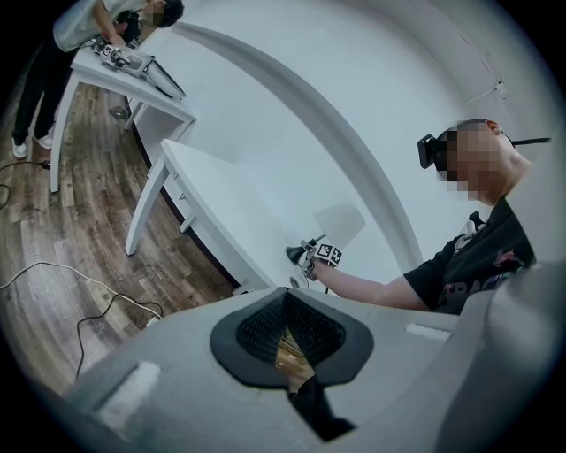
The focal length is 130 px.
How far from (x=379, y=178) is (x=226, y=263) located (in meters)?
1.31

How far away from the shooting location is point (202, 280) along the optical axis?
0.89 meters

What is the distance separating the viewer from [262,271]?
38.5cm

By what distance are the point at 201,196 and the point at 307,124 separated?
84.5 cm

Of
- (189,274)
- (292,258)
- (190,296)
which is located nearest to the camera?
(292,258)

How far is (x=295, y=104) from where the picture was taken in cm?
77.2

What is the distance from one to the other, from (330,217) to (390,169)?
1.799 ft

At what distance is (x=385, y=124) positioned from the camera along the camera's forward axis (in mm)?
609

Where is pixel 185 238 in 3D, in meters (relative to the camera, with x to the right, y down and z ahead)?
(-0.854, 0.139, 0.989)

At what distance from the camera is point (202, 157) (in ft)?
1.66

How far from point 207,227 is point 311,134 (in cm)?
85.9

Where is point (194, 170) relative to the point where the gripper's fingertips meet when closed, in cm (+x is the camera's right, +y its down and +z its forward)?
(-32.3, -23.3, 28.5)

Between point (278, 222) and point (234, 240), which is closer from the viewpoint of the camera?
point (234, 240)

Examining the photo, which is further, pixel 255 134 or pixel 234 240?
pixel 255 134

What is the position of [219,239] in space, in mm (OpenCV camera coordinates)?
(-203, 53, 391)

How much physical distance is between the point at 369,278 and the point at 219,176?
4.183ft

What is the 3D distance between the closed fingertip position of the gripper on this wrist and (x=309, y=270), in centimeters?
45.6

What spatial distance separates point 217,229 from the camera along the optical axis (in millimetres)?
370

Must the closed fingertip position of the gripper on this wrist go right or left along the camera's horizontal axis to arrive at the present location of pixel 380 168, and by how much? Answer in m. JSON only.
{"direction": "right", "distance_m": 0.564}

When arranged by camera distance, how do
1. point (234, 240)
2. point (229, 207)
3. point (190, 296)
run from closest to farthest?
point (234, 240), point (229, 207), point (190, 296)

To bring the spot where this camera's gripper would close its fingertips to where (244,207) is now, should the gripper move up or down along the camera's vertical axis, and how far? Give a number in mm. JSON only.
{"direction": "up", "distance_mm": 118}

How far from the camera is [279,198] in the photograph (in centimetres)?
91.3

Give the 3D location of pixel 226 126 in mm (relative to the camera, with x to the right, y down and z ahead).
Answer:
(-441, -721, 842)

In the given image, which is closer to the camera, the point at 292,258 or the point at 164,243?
the point at 292,258

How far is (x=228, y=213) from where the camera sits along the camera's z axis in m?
0.43

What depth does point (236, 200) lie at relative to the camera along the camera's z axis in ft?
1.79

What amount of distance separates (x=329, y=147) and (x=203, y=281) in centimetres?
134.1
